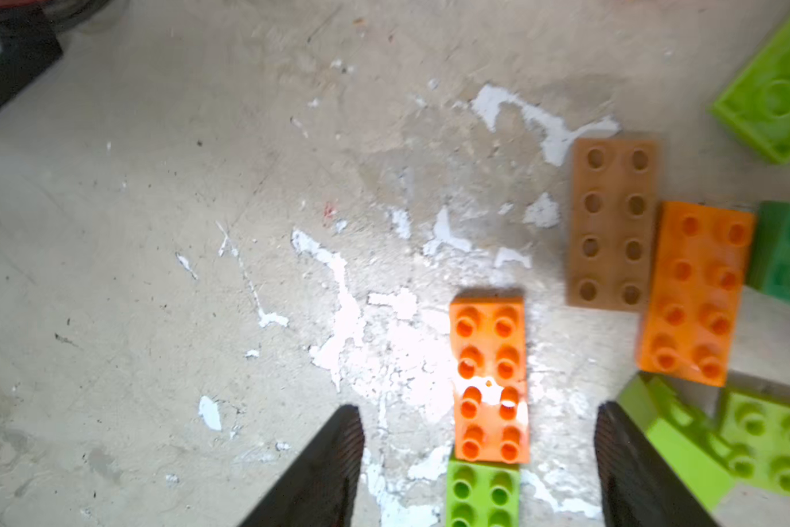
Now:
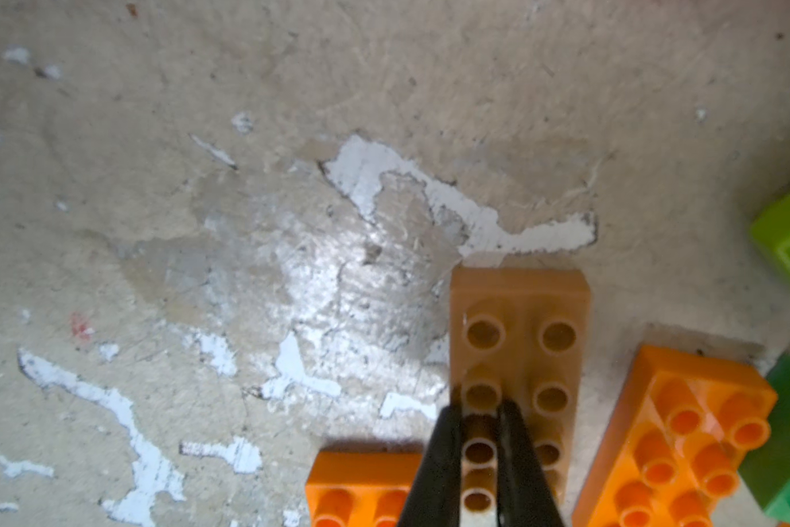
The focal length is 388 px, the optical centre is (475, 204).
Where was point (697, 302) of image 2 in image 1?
[692, 168]
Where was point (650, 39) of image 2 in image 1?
[633, 20]
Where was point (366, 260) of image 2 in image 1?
[490, 155]
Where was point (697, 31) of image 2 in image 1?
[656, 14]
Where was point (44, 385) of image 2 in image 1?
[300, 252]
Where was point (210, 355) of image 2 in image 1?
[396, 225]
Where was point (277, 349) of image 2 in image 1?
[435, 219]
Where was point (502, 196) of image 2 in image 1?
[564, 110]
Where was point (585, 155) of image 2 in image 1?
[608, 82]
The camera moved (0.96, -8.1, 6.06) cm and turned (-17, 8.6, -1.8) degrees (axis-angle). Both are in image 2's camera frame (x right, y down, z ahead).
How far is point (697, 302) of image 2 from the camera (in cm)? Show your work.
Same point in image 1: (692, 168)
Lens distortion: small
Without the rotation = (692, 168) rotated by (17, -8.6, 1.8) degrees = (635, 58)
Shift in y = 58 − 302 = -244 px
Pixels from centre = 58 − 204 = -146 px
Depth = (focal length × move down − pixels from centre × move ahead) ÷ shift = (388 × (-8.1) − (-146) × 6.06) ÷ (-244) = (-3142.8 − (-884.76)) ÷ (-244) = -2258.04 ÷ (-244) = 9.3 cm
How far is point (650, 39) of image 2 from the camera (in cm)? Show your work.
Same point in image 1: (633, 20)
Lens distortion: small, but non-square pixels can throw off triangulation
Depth by eye ≈ 7.7 cm
